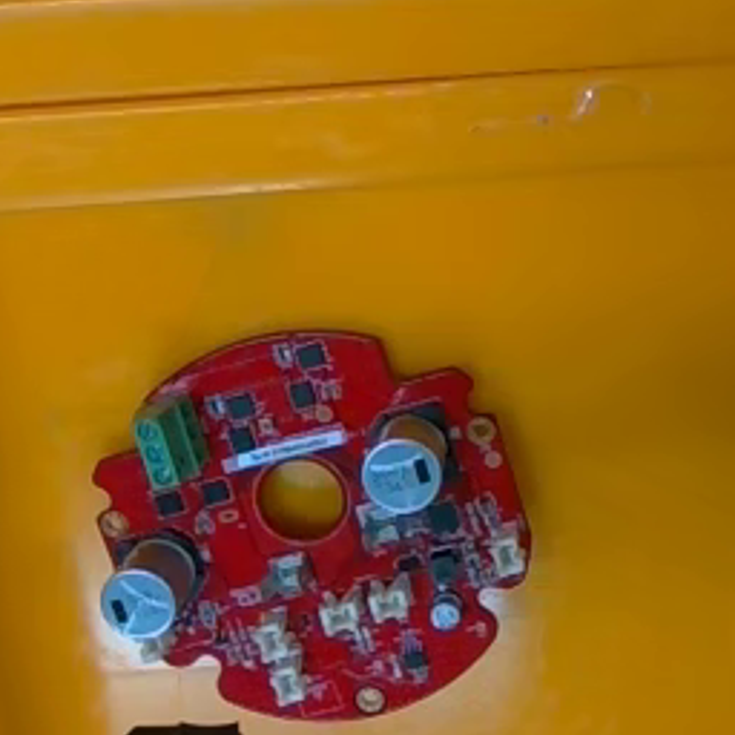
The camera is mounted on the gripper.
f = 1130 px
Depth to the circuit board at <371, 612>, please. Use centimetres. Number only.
24.7
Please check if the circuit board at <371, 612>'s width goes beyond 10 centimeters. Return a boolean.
false
